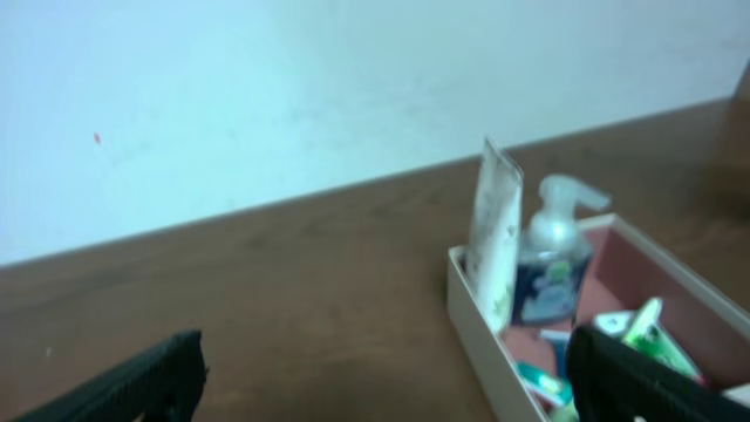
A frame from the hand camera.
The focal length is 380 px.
The horizontal offset in the image from the tool tip to the blue soap pump bottle located at x=556, y=251 is 0.16 m right.
Counting only the direction the gripper points, the blue soap pump bottle located at x=556, y=251 is ahead of the jaw tips by 0.22 m.
